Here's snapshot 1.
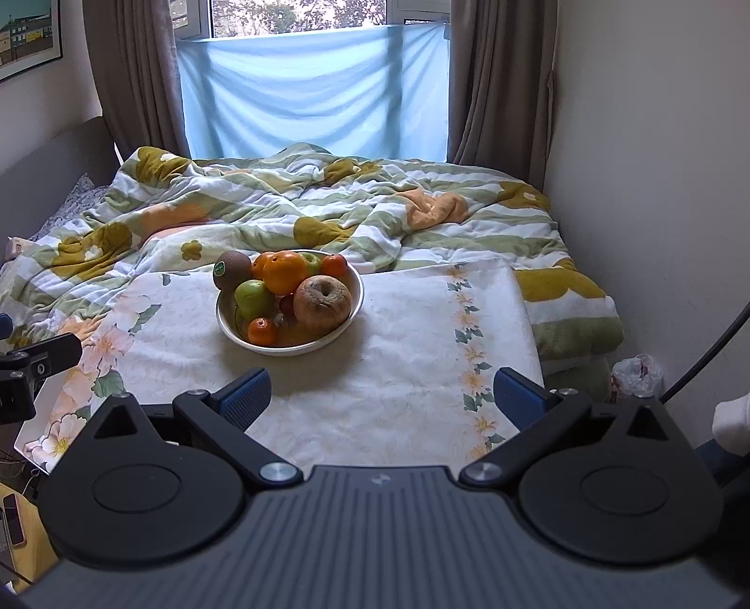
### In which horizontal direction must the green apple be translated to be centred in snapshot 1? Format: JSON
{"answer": "right"}

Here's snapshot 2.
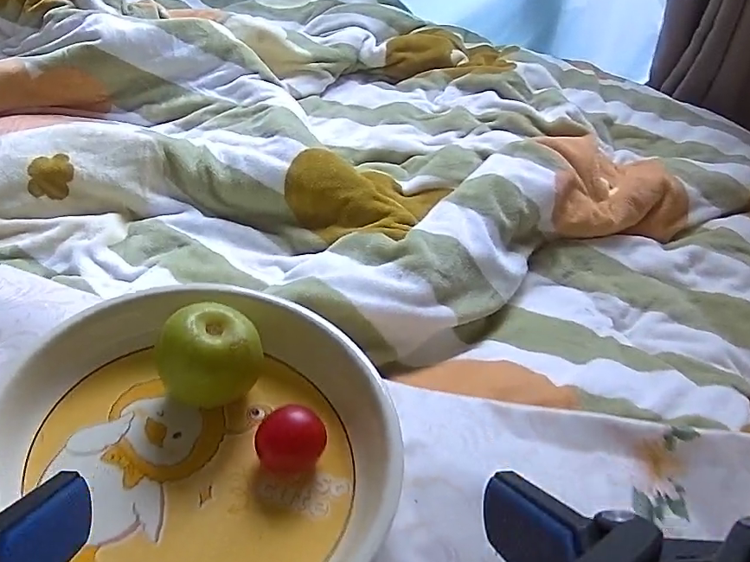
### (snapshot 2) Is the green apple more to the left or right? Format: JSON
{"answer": "left"}

